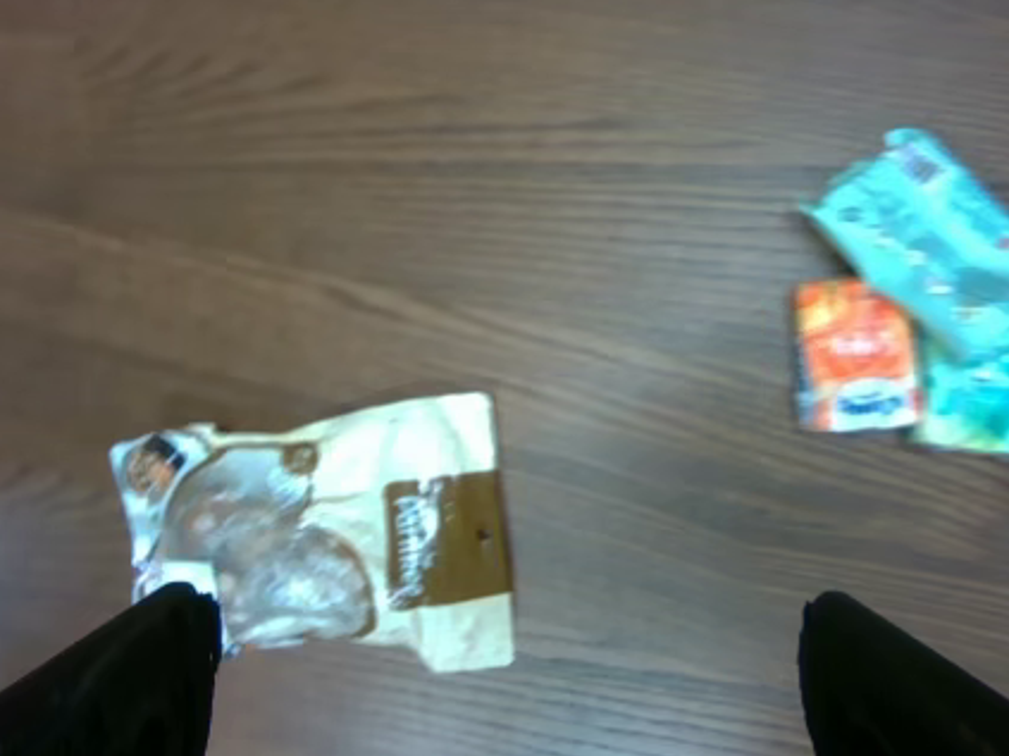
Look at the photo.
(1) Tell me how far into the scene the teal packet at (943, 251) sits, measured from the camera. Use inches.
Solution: Approx. 14.0 inches
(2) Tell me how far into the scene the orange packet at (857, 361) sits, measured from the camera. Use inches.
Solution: Approx. 14.8 inches
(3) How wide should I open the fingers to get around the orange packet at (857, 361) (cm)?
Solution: Approx. 5.3 centimetres
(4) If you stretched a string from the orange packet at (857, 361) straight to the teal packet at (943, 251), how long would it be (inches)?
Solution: Approx. 2.5 inches
